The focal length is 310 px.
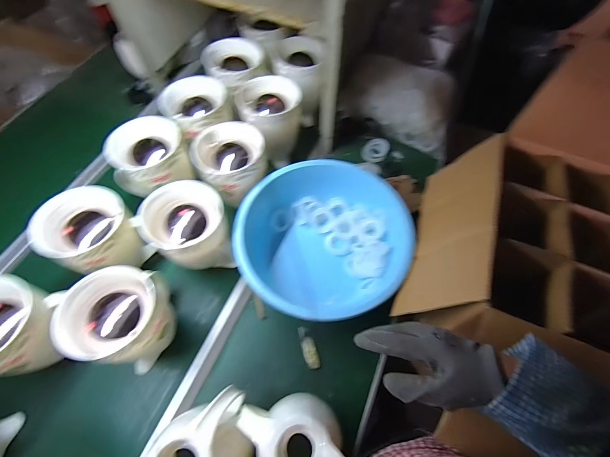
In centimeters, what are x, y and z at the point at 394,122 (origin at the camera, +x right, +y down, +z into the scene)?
(26.7, -31.3, 90.9)

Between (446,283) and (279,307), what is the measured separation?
307 mm

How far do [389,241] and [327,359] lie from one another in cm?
29.7

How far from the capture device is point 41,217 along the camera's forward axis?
619mm

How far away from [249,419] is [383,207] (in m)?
0.51

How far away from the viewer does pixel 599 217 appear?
52.9cm

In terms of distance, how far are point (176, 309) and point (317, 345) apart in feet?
1.10

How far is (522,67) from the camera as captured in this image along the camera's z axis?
147.4 centimetres

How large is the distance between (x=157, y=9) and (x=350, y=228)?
0.78 metres

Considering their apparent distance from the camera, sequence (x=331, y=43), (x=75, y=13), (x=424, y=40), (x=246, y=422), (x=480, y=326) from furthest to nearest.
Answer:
(x=75, y=13), (x=424, y=40), (x=331, y=43), (x=246, y=422), (x=480, y=326)

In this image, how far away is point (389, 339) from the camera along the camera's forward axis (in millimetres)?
329

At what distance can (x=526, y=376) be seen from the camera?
0.930ft

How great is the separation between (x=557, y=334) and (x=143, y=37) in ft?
3.80

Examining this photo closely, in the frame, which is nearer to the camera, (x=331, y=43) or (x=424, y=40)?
(x=331, y=43)

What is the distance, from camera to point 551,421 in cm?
26.0

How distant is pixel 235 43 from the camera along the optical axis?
86.0cm

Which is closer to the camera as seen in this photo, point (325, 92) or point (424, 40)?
point (325, 92)

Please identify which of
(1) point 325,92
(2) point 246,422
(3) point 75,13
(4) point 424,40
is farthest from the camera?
(3) point 75,13

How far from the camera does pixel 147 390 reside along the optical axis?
64.1 cm

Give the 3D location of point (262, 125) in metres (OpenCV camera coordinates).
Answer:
(-0.102, -0.253, 0.776)

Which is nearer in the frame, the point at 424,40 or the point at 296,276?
the point at 296,276

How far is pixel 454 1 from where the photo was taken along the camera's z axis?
1.07 m

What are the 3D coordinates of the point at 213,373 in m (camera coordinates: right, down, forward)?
(-0.188, 0.302, 0.640)
